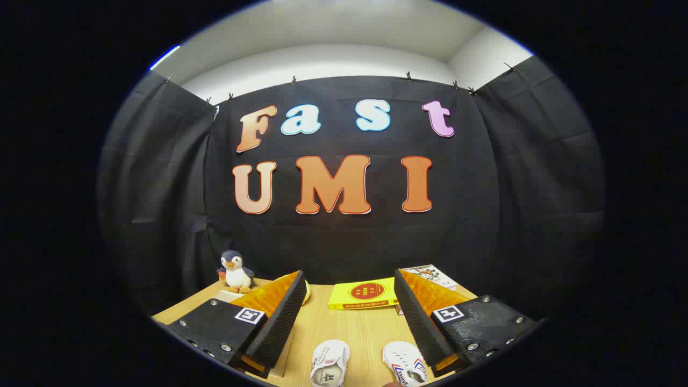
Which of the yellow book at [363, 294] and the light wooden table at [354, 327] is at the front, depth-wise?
The light wooden table.
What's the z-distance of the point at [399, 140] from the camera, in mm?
817 millimeters, roughly.
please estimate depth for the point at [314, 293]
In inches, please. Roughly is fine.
25 inches.
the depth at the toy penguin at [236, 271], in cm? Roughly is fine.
Looks like 57 centimeters.
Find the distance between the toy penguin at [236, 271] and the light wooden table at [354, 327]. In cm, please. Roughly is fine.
I'd say 53 centimeters.
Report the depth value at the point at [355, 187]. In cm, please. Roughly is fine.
81 centimeters from the camera.
